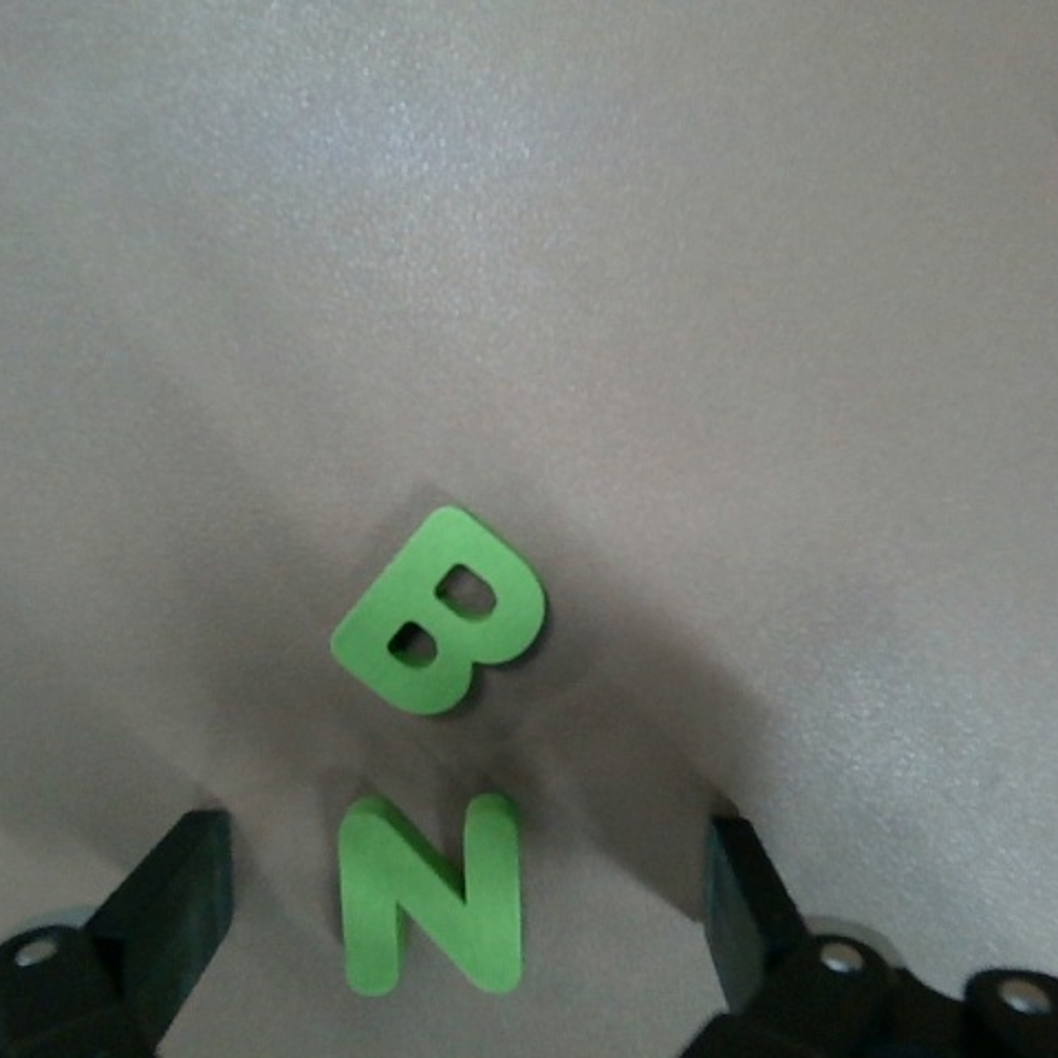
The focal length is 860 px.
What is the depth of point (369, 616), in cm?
13.4
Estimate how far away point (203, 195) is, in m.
0.130
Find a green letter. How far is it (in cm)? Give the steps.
Location: (397, 876)
Edge pixels: (342, 897), (519, 891)
Size in the image = √((519 − 342)² + (897 − 891)²) = 177 px
Actual size ≈ 2.9 cm
Distance = focal length × actual size ÷ size in the image = 860 × 2.9 ÷ 177 = 14.1 cm
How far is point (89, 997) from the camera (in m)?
0.094
